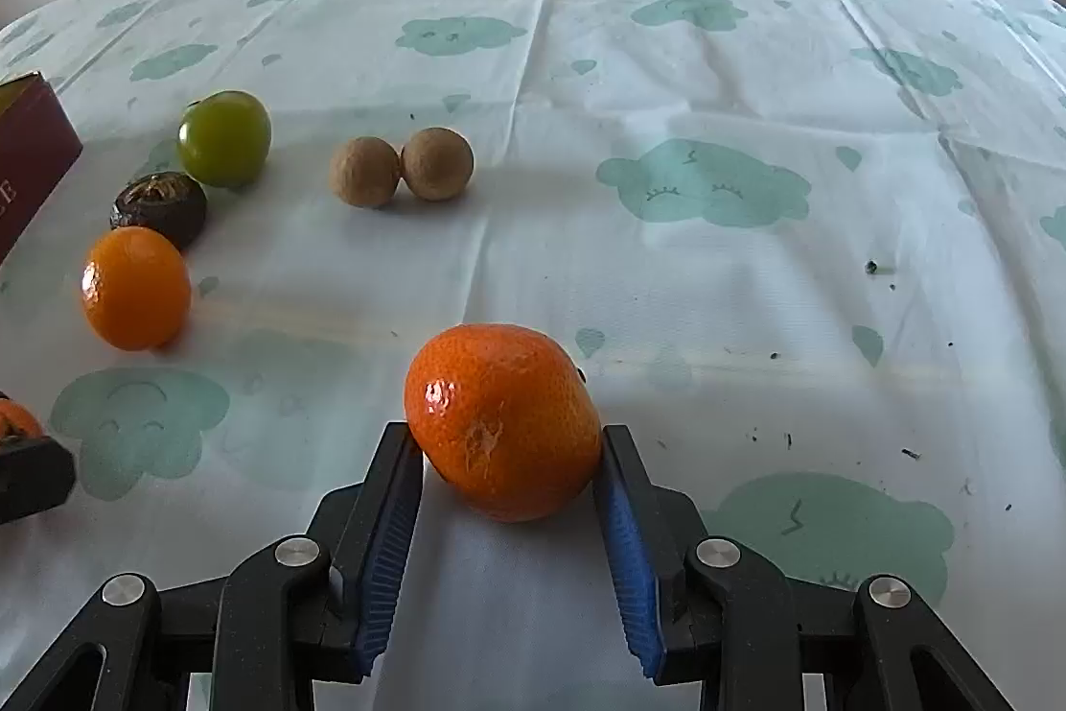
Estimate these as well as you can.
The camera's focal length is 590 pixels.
Comparing the table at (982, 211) and the rough-skinned mandarin, the more distant object is the table.
Measured in 3D, the distance from the table to the rough-skinned mandarin at (501, 417) is 19.2 cm.
The width across the rough-skinned mandarin works out to 3.1 cm.
